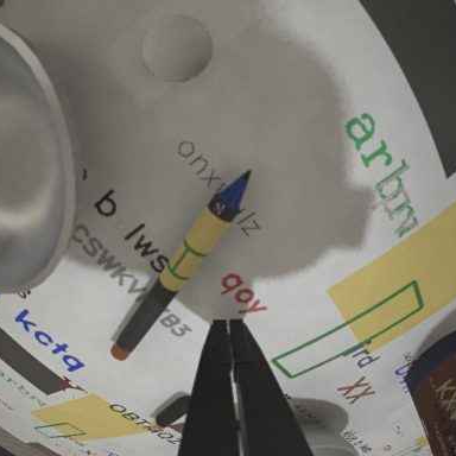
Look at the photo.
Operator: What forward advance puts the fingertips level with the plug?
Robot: 0.009 m
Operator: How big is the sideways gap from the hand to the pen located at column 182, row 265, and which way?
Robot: left by 0.019 m
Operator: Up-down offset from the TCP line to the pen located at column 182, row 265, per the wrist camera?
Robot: up by 0.036 m
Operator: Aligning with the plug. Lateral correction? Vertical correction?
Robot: left by 0.030 m, down by 0.079 m
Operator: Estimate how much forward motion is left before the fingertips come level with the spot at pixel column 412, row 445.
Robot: 0.015 m
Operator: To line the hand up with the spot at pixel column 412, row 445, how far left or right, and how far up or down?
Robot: right by 0.239 m, down by 0.232 m
